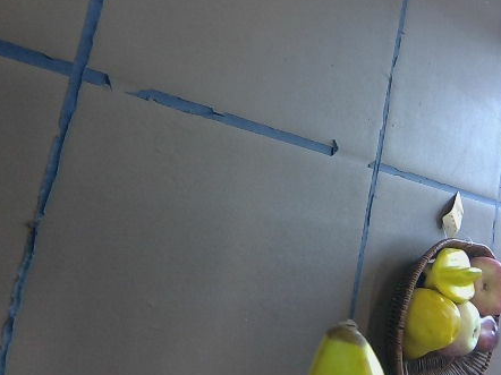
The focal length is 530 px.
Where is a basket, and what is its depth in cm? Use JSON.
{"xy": [432, 373], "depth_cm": 73.7}
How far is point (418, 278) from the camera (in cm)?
69.0
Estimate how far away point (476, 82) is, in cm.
85.6
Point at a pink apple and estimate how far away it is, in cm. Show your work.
Position in the image: (492, 299)
Edges: (492, 258), (493, 314)
Size in the image = √((493 - 492)² + (314 - 258)²) = 56 px
True size ≈ 7.8 cm
Depth = focal length × true size / size in the image = 530 × 7.8 / 56 = 73.8 cm
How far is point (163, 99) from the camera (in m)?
0.424
